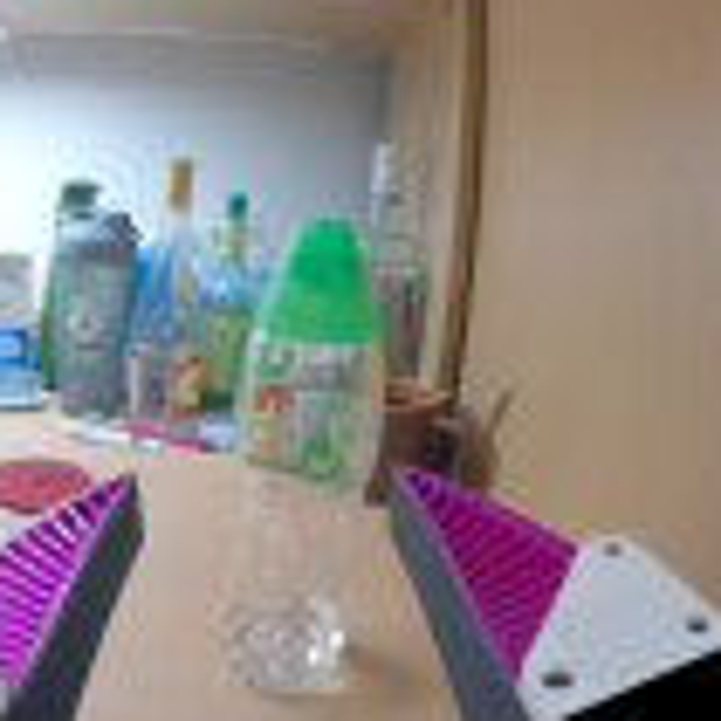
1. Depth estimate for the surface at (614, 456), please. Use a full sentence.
The surface at (614, 456) lies at roughly 0.339 m from the camera.
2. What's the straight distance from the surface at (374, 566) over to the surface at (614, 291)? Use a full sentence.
The distance of the surface at (374, 566) from the surface at (614, 291) is about 0.237 m.
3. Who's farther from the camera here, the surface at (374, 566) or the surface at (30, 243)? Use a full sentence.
From the camera's viewpoint, the farther of the surface at (374, 566) and the surface at (30, 243) is the surface at (30, 243).
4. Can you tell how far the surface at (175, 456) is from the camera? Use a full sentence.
From the viewpoint of this photo, the surface at (175, 456) is 0.536 m away.
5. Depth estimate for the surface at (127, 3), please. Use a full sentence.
Relative to the camera, the surface at (127, 3) sits at a depth of 0.518 m.
